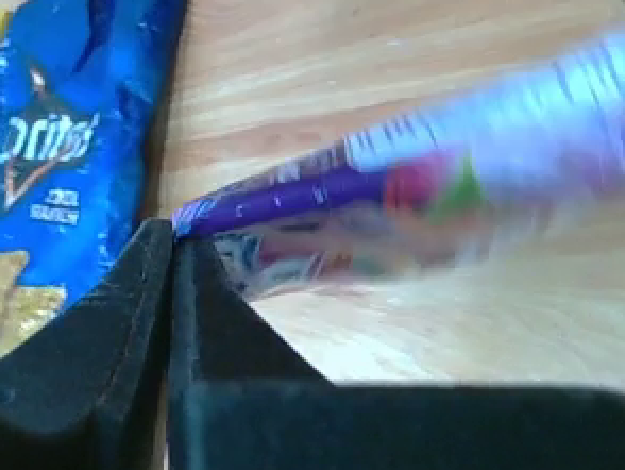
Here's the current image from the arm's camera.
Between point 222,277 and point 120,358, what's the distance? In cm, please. The real-world distance between point 222,277 and point 120,358 is approximately 3.1 centimetres.
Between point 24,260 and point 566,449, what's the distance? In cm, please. The real-world distance between point 24,260 and point 566,449 is approximately 39.9 centimetres.
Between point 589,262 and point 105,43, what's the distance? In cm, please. The real-world distance between point 589,262 and point 105,43 is approximately 24.8 centimetres.
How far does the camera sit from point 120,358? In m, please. From where the picture was taken, point 120,358 is about 0.086 metres away.
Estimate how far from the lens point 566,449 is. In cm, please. The depth of point 566,449 is 3.4 centimetres.
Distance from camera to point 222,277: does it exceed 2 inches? Yes
